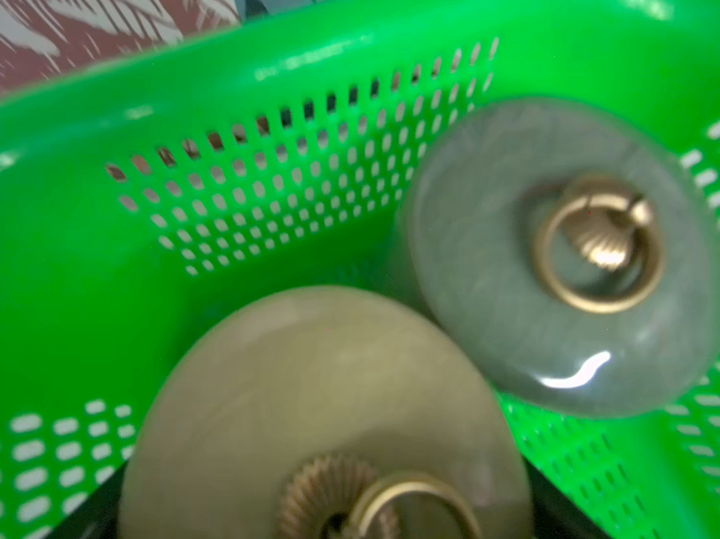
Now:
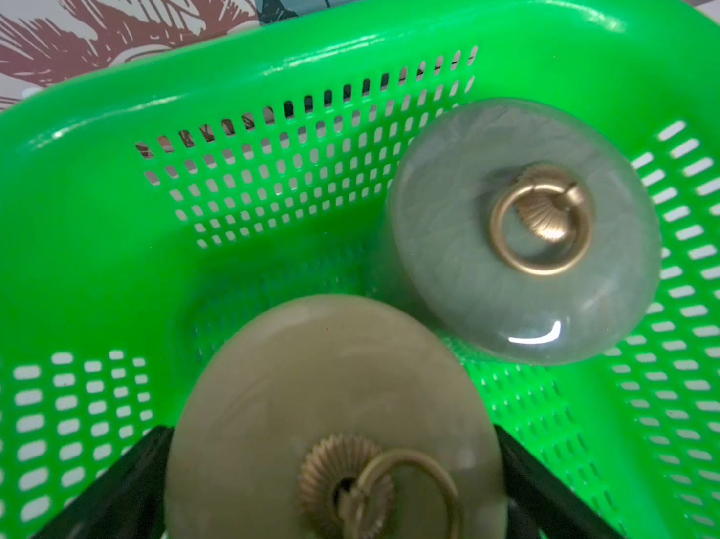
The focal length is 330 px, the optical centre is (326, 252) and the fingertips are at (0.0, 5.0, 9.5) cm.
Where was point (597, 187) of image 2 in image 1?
[661, 200]
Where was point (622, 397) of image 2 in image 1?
[682, 444]
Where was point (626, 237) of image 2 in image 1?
[695, 261]
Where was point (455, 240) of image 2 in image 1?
[489, 266]
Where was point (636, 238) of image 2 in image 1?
[705, 263]
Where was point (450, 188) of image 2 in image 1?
[480, 202]
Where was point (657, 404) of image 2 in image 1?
out of view
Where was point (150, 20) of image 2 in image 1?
[119, 31]
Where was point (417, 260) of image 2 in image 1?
[441, 289]
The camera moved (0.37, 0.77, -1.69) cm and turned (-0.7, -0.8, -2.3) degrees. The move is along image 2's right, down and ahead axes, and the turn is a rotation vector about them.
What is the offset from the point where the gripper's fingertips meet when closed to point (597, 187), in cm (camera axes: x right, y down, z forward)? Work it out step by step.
In image 1: (661, 200)
Lens distortion: small
With the camera's turn undone = (661, 200) rotated by (0.7, 0.8, 2.3) degrees = (673, 209)
Disparity in x = 673 - 597 = 76 px
Pixels from centre = 673 - 326 = 347 px
Depth = (focal length · move right - pixels from centre · move ahead) / disparity = (330 · 0.37 - 347 · (-1.69)) / 76 = (122.1 - (-586.43)) / 76 = 708.53 / 76 = 9.3 cm
Right of the camera = (x - centre x) · depth / focal length = (597 - 326) · 9.3 / 330 = 7.6 cm
Down from the camera = (y - centre y) · depth / focal length = (187 - 252) · 9.3 / 330 = -1.8 cm
Offset = (right, down, depth) - fingertips = (7.6, -1.8, 9.3) - (0.0, 5.0, 9.5) = (7.6, -6.8, -0.2) cm
If I closed now, would that point be between the fingertips? no
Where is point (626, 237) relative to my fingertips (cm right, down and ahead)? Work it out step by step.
In image 1: (695, 261)
Lens distortion: small
With the camera's turn undone = (695, 261) rotated by (0.7, 0.8, 2.3) degrees = (705, 272)
Disparity in x = 705 - 626 = 79 px
Pixels from centre = 705 - 326 = 379 px
Depth = (focal length · move right - pixels from centre · move ahead) / disparity = (330 · 0.37 - 379 · (-1.69)) / 79 = (122.1 - (-640.51)) / 79 = 762.61 / 79 = 9.7 cm
Right of the camera = (x - centre x) · depth / focal length = (626 - 326) · 9.7 / 330 = 8.8 cm
Down from the camera = (y - centre y) · depth / focal length = (237 - 252) · 9.7 / 330 = -0.4 cm
Offset = (right, down, depth) - fingertips = (8.8, -0.4, 9.7) - (0.0, 5.0, 9.5) = (8.8, -5.4, 0.2) cm
If I closed now, would that point be between the fingertips? no
